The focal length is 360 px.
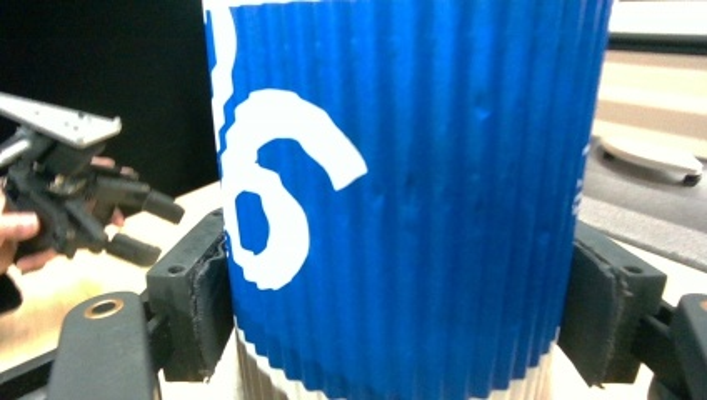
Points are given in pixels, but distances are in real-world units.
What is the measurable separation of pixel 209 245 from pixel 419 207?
4.6 centimetres

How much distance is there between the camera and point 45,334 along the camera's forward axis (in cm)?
36.7

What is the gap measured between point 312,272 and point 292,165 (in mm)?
16

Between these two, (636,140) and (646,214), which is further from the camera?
(646,214)

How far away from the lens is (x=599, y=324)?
6.9 cm

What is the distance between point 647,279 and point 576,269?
1.3 cm

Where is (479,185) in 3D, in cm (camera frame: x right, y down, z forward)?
(1.7, -0.2, 4.9)

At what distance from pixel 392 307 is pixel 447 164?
0.074 feet

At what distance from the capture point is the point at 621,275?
0.064 meters

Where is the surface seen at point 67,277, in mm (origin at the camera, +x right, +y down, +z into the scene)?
(-350, 96, 441)

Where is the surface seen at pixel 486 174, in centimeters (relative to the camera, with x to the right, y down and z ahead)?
(1.8, -0.3, 4.8)

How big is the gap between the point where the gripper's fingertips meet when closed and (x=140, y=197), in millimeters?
343

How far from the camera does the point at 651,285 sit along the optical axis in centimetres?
6.3

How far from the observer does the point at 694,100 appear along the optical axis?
1.122 meters

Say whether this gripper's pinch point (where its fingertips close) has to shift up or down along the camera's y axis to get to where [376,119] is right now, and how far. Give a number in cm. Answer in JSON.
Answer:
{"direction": "up", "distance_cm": 1.7}

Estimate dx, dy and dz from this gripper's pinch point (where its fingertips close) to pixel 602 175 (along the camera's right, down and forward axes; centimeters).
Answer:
(119.0, -12.1, 161.4)

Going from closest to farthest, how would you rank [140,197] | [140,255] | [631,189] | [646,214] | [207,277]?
1. [207,277]
2. [140,255]
3. [140,197]
4. [646,214]
5. [631,189]

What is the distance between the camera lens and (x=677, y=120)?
1.166m

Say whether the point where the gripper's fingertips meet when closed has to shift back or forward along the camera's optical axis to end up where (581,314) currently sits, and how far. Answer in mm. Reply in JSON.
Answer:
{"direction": "back", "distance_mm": 39}

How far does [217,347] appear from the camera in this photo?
0.074 metres

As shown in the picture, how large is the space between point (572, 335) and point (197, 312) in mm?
77

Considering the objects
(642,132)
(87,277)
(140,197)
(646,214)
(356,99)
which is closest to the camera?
(356,99)

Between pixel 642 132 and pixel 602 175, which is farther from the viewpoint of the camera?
pixel 602 175

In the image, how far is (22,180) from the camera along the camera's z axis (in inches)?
11.53

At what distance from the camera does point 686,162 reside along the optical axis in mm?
1581

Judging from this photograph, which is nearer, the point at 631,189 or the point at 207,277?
the point at 207,277

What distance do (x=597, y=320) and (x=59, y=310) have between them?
0.500m
